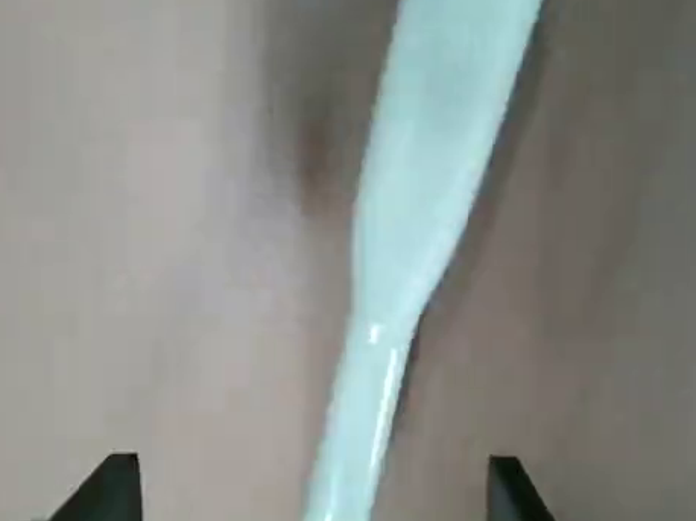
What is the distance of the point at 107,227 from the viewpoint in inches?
10.13

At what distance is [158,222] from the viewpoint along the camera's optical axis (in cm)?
25.5

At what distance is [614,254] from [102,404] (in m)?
0.249

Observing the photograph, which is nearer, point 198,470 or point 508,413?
point 508,413

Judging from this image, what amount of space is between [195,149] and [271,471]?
0.165 metres

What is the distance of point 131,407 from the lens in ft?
0.952

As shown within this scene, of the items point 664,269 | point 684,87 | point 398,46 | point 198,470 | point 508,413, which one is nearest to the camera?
point 398,46

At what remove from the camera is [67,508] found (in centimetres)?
11.1

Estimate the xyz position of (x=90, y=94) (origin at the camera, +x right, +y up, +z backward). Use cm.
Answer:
(-10.3, 6.7, -23.7)

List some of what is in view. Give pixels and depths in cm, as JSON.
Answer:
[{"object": "handle", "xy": [379, 357], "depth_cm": 21.0}]

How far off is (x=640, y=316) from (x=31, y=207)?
0.269 metres

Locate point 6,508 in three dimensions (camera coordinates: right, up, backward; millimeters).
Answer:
(-188, -137, -319)

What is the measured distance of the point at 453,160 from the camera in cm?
19.3

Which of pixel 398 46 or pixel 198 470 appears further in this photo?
pixel 198 470

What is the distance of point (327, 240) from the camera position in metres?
0.252

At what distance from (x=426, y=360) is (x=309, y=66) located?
137 mm

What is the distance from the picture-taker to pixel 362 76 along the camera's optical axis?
8.97 inches

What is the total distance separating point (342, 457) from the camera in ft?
0.677
